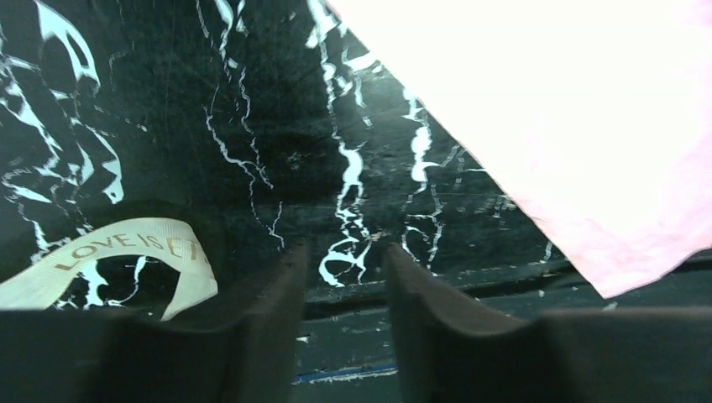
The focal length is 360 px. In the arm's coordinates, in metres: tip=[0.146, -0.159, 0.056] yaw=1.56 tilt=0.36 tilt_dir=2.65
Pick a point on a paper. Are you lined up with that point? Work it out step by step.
Paper: pixel (562, 83)
Where the gripper would land: (332, 202)
Gap right in the image ≈ 0.103 m
Gap up in the image ≈ 0.055 m
Image right, in the arm's axes = (cos(yaw), sin(yaw)) = (cos(1.56), sin(1.56)) = (0.011, 1.000)
Image up, in the arm's axes = (-sin(yaw), cos(yaw)) = (-1.000, 0.011)
Move = gap right * image right + gap up * image up = 0.103 * (0.011, 1.000) + 0.055 * (-1.000, 0.011) = (-0.054, 0.104) m
Target = tip + move = (0.146, -0.159) + (-0.054, 0.104) = (0.092, -0.055) m
Length of the move = sqrt((-0.054)^2 + 0.104^2) = 0.117 m
Lined up (within 0.02 m)? 0.117 >= 0.02, so no
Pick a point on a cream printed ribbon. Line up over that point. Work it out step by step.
Cream printed ribbon: pixel (159, 238)
Where the gripper would land: (332, 202)
Gap right in the image ≈ -0.081 m
Gap up in the image ≈ -0.006 m
Image right, in the arm's axes = (cos(yaw), sin(yaw)) = (cos(1.56), sin(1.56)) = (0.011, 1.000)
Image up, in the arm's axes = (-sin(yaw), cos(yaw)) = (-1.000, 0.011)
Move = gap right * image right + gap up * image up = -0.081 * (0.011, 1.000) + (-0.006) * (-1.000, 0.011) = (0.005, -0.081) m
Target = tip + move = (0.146, -0.159) + (0.005, -0.081) = (0.151, -0.240) m
Length of the move = sqrt(0.005^2 + (-0.081)^2) = 0.081 m
Lined up to begin with (within 0.02 m)? 0.081 >= 0.02, so no
